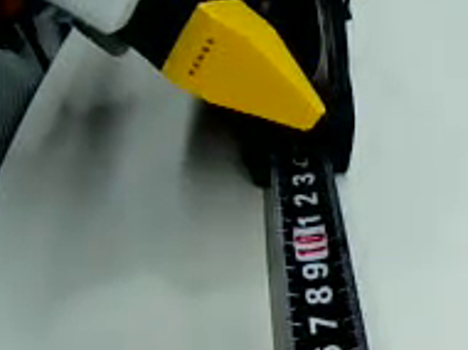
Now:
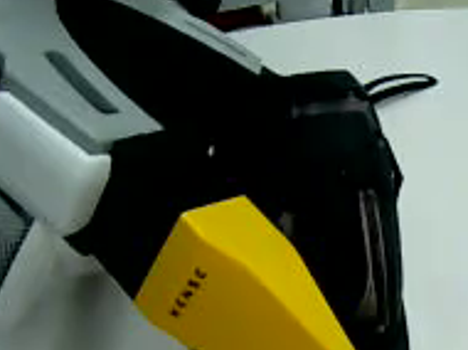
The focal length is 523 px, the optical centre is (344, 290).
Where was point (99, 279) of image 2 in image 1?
[106, 106]
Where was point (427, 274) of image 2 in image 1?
[383, 88]
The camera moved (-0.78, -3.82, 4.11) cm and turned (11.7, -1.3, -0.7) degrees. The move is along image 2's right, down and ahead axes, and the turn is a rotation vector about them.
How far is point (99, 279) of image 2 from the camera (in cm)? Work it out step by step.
Same point in image 1: (106, 106)
Lens distortion: too large to triangulate
Estimated depth ≈ 21.1 cm
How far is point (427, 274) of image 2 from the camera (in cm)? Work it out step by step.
Same point in image 1: (383, 88)
Lens distortion: too large to triangulate
Estimated depth ≈ 19.7 cm
